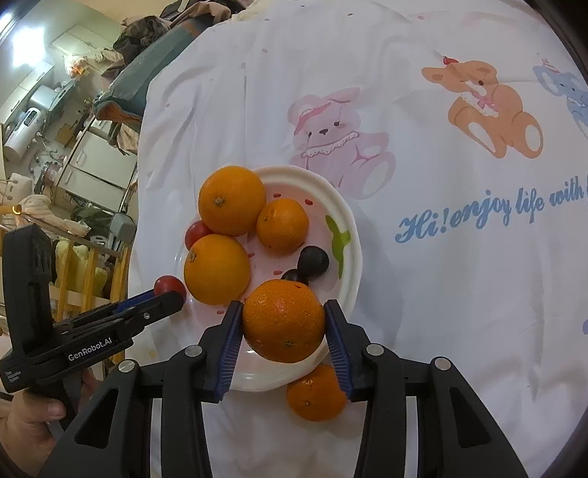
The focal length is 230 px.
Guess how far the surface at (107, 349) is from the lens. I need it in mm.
Around 91 millimeters.

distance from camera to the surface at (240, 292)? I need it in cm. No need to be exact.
I'd estimate 19 centimeters.

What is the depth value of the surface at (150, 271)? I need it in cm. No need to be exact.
Roughly 25 centimeters from the viewpoint.

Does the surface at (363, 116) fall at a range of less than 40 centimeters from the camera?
Yep

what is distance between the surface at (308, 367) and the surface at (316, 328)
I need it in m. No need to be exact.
That's roughly 0.05 meters.

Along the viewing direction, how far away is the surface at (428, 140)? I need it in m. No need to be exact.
Somewhere near 0.15 meters.

